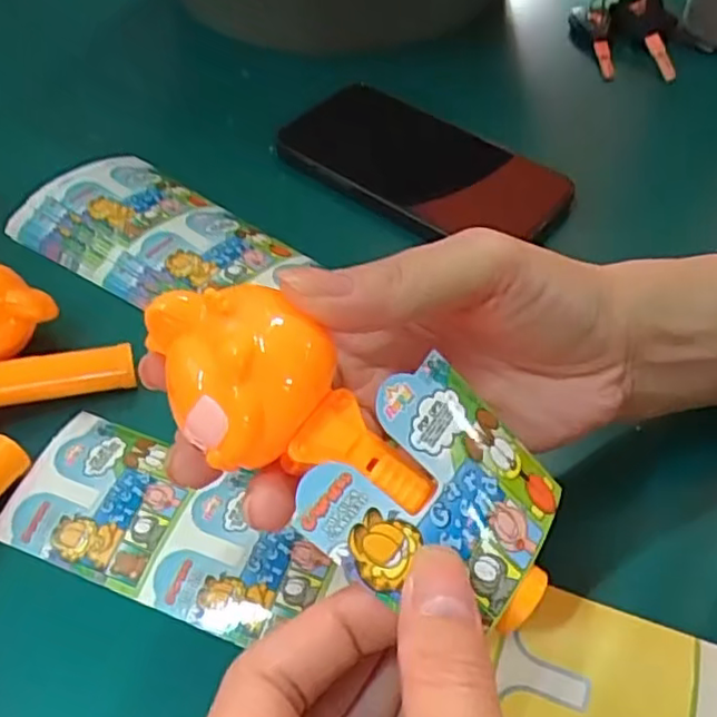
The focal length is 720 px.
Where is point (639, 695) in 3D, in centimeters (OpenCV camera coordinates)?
(9.3, 11.2, 24.1)

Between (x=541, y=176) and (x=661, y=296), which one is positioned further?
(x=541, y=176)

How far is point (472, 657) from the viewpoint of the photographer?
14.2 cm

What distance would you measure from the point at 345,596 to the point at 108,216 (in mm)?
277

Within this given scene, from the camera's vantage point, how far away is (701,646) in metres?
0.25

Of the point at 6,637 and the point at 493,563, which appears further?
the point at 6,637

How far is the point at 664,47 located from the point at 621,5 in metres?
0.05

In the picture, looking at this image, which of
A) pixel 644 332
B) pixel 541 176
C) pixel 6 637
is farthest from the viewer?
pixel 541 176

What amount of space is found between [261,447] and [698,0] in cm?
51.8

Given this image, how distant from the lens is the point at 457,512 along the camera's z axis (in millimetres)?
177

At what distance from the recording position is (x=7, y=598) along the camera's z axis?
0.27 m

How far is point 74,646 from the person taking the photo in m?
0.27

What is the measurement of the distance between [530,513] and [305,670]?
69mm

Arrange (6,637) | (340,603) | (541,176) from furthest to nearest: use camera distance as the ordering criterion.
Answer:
(541,176)
(6,637)
(340,603)

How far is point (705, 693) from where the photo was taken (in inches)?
9.58

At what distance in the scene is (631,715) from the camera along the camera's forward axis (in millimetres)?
237

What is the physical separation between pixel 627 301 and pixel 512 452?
7.3 cm

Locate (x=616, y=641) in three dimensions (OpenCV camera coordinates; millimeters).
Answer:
(90, 99, 252)

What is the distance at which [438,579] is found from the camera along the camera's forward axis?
0.16 m

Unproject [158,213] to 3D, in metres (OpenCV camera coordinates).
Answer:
(-0.104, -0.075, 0.376)

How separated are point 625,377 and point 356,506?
0.350 feet

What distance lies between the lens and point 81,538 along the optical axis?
0.899 feet

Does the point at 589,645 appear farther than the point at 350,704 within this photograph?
Yes
